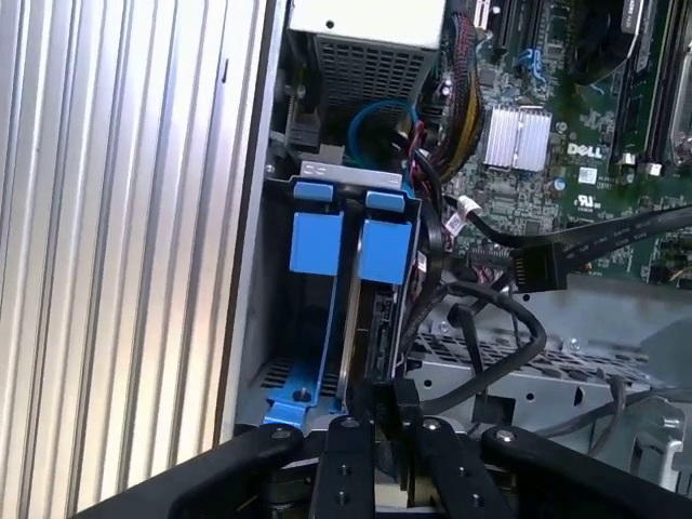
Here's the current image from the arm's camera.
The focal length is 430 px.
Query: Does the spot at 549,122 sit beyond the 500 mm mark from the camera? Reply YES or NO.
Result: NO
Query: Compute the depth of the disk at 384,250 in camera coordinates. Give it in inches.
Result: approximately 7.3 in
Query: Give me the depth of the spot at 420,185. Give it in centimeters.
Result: approximately 24.3 cm
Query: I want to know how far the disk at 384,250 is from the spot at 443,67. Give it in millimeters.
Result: approximately 185 mm
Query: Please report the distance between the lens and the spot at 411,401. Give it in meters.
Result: approximately 0.137 m
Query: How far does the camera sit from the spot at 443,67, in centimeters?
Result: approximately 30.2 cm
